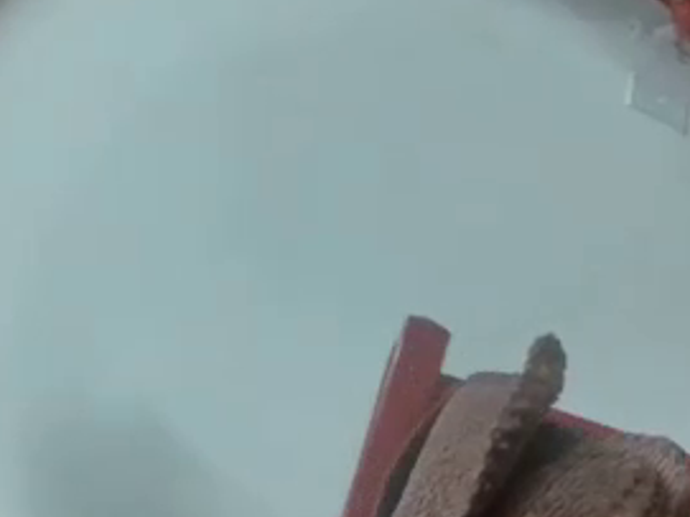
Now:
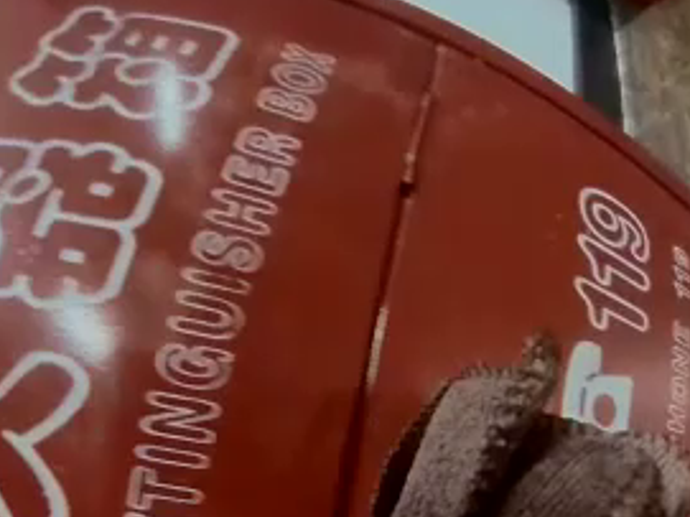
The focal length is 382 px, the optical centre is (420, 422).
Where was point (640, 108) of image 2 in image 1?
out of view
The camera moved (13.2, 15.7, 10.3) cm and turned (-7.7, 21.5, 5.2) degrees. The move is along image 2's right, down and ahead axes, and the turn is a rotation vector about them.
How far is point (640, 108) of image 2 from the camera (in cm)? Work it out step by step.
Same point in image 1: out of view, so can't triangulate
Depth by eye ≈ 38.5 cm
